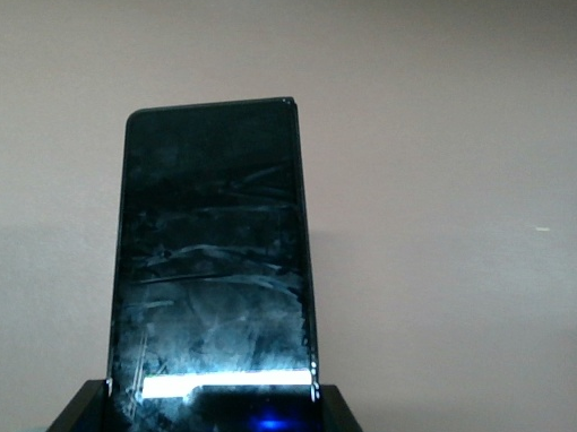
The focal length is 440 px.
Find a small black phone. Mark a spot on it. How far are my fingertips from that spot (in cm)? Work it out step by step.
Where the fingertips would meet: at (216, 400), depth ≈ 16.4 cm
Small black phone: at (213, 421), depth ≈ 14.4 cm
Ahead = object depth - fingertip depth = 14.4 - 16.4 = -2.0 cm
Right of the fingertips ≈ 0.0 cm
Down from the fingertips ≈ 0.0 cm
Distance = √(ahead² + right² + down²) = √((-2.0)² + 0.0² + 0.0²) = 2.0 cm
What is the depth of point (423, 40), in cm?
37.3
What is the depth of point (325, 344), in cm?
31.6
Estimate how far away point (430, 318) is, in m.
0.325
